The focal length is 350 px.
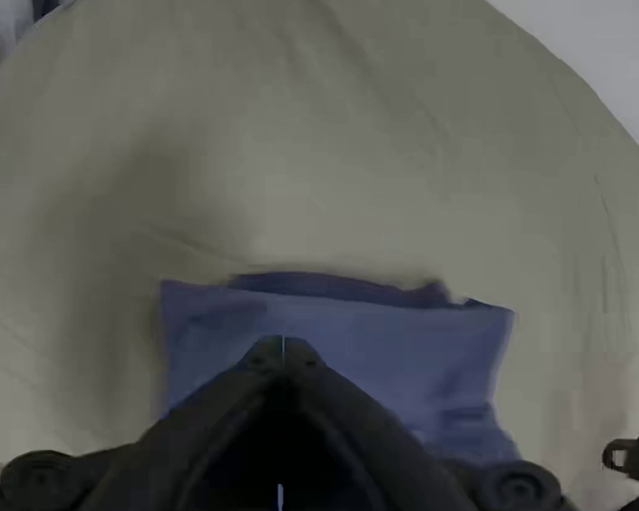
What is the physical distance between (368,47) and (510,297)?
348 millimetres

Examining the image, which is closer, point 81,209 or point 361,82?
point 81,209

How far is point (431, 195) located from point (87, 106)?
13.10 inches

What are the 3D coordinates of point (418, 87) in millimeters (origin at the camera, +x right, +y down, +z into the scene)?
(132, -211, 399)

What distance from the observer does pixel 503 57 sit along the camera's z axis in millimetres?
582

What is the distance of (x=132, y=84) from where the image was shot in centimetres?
25.2

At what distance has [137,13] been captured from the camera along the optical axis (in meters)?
0.28

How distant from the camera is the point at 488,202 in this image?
0.37m

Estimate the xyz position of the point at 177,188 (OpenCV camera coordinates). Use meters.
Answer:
(-0.106, -0.049, 0.242)

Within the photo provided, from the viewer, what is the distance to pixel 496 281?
33.4 cm

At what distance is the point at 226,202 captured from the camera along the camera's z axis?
25.3 cm

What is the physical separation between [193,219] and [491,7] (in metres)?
1.00

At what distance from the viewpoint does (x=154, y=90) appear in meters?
0.26

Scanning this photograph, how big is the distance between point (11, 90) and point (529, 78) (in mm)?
880

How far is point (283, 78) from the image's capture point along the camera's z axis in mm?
317

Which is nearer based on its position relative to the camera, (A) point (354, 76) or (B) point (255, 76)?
(B) point (255, 76)

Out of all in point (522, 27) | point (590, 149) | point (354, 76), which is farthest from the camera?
point (522, 27)

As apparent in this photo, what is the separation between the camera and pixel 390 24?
0.45 meters

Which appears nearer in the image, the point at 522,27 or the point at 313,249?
the point at 313,249

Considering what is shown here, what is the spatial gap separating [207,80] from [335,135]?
13.3cm

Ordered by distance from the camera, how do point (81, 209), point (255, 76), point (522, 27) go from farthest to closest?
point (522, 27) > point (255, 76) > point (81, 209)

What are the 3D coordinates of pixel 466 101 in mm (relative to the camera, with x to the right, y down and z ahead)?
(215, -211, 435)

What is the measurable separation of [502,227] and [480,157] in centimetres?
9.4
